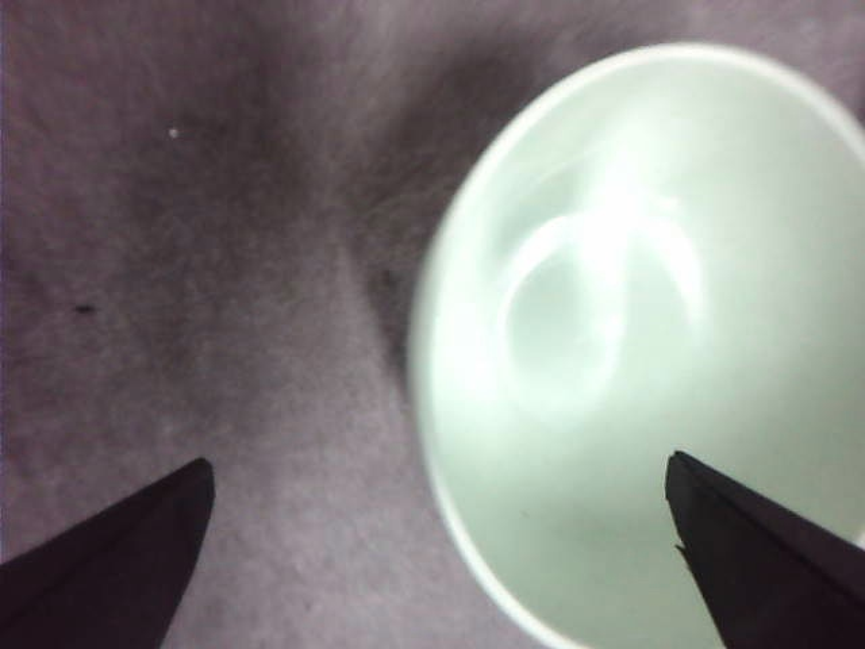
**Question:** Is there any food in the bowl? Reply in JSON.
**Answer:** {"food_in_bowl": false}

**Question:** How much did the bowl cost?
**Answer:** Can't tell from the photo.

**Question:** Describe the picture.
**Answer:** A shiny, pale green bowl sits on a dark, purplish-grey surface, with two dark gripper fingers at the bottom of the view.

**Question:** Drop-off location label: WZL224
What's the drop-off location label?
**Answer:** WZL224

**Question:** Approach-axis distance from fingertips to the green bowl @ (650, 337), please.
**Answer:** 7.1 centimetres or so.

**Question:** Alignment to the green bowl @ (650, 337), two components please: lateral and vertical.
**Answer:** 6.3 centimetres right and 0.1 centimetres up, roughly.

